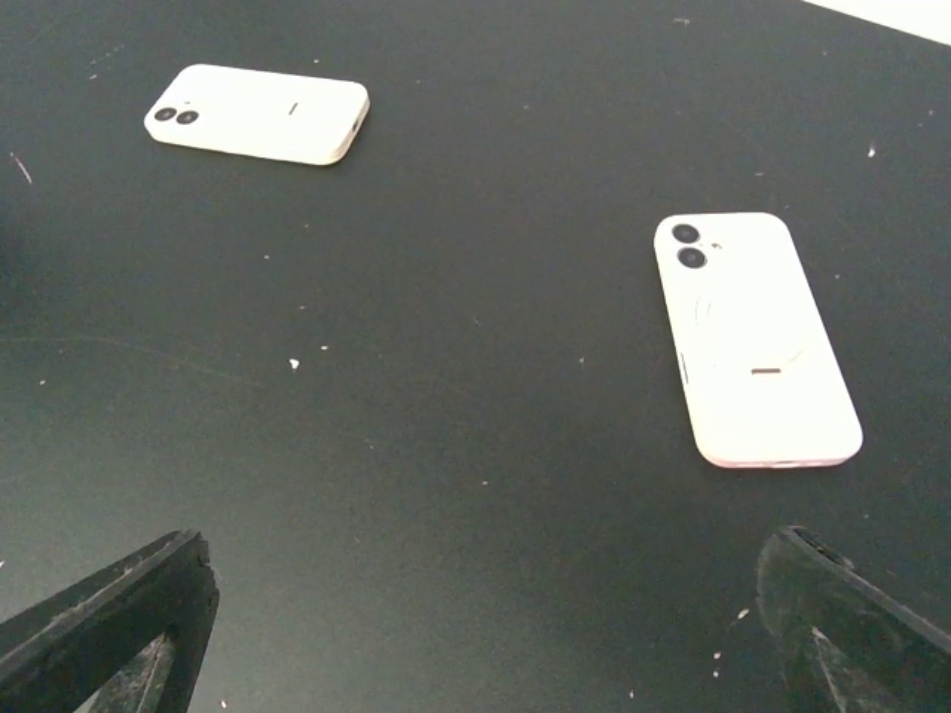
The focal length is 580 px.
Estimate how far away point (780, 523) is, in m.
0.26
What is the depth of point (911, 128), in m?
0.38
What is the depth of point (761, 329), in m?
0.30
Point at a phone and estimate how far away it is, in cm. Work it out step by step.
Pixel: (761, 378)
Edge pixels: (677, 358), (822, 325)
Apparent span = √((822 - 677)² + (358 - 325)²) = 149 px
Physical span ≈ 7.6 cm
Distance from the camera = focal length × physical span / apparent span = 580 × 7.6 / 149 = 29.6 cm
